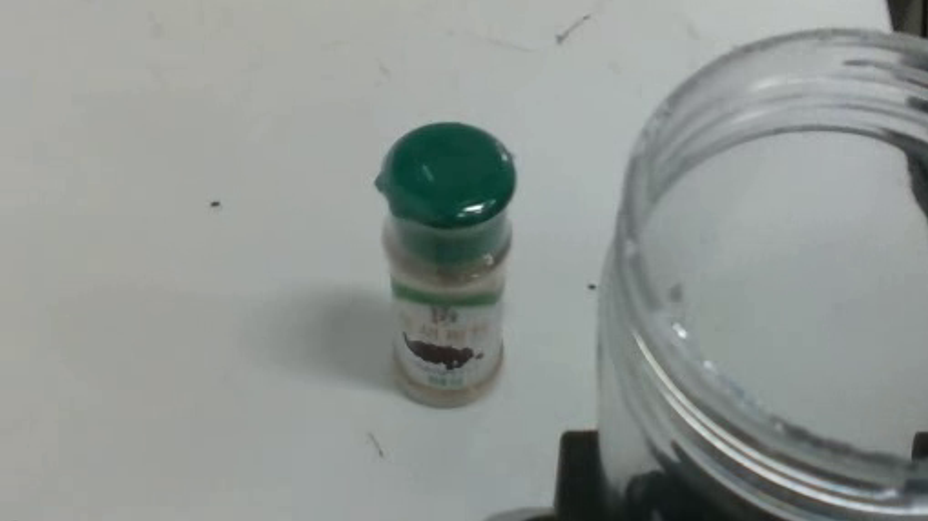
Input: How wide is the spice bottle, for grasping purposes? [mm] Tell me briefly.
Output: The spice bottle has a width of 33 mm.
